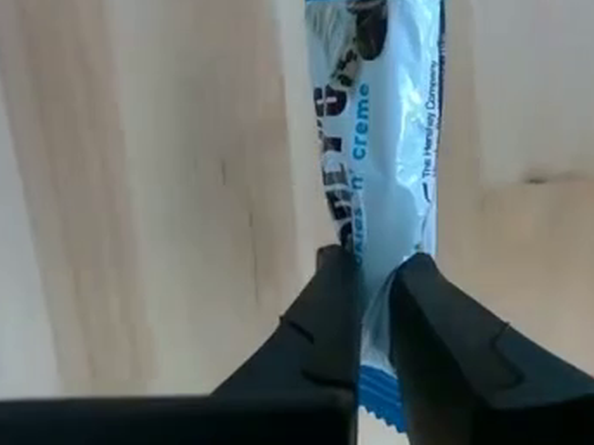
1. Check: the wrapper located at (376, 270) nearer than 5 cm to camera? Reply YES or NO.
NO
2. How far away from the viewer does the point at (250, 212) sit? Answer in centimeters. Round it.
About 14 cm.
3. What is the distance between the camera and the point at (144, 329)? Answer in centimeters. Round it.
About 16 cm from the camera.
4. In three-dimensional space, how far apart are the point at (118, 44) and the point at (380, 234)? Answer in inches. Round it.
3 in or so.
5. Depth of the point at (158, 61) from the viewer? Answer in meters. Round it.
Looks like 0.14 m.
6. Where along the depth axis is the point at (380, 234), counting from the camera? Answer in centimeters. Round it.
Depth: 10 cm.
